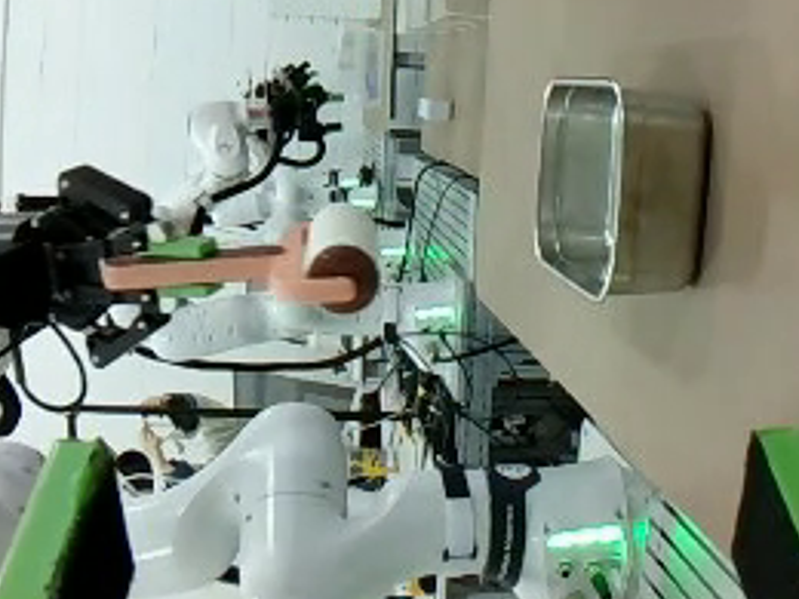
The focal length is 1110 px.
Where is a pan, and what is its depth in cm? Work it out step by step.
Location: (625, 188)
Edge pixels: (614, 297), (630, 86)
Size in pixels = sqrt((630 - 614)^2 + (297 - 86)^2) = 212 px
Real size ≈ 11.8 cm
Depth = focal length * real size / size in pixels = 1110 * 11.8 / 212 = 61.8 cm
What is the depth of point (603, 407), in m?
0.776
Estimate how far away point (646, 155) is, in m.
0.599
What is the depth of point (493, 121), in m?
1.224
